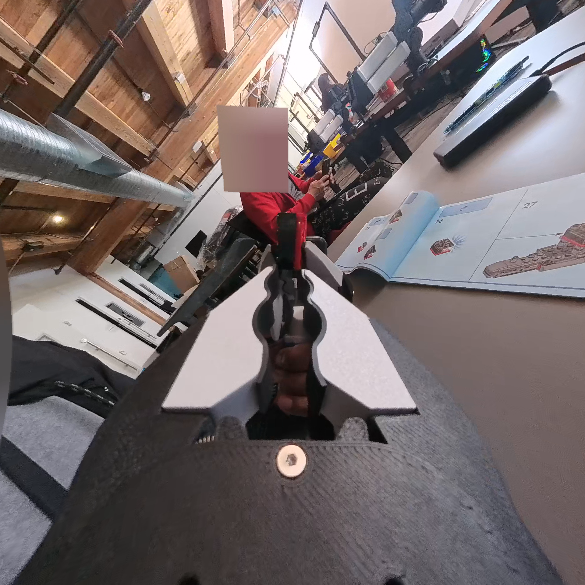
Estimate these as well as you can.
1. Can you tell how far the point at 531,392 is from the camera (meters)?
0.14
2. For the point at 388,254 and the point at 121,77, whose distance to the camera is larger?
point at 121,77
3. How much distance separates the camera from the point at 477,427 (meters)?
0.15
4. How far from the camera would you say the point at 326,147 is (meters)?
2.31
5. Estimate the distance from the camera to the point at 310,30. Use meters.
4.69
6. what depth is the point at 129,106 at
Use meters.
3.87
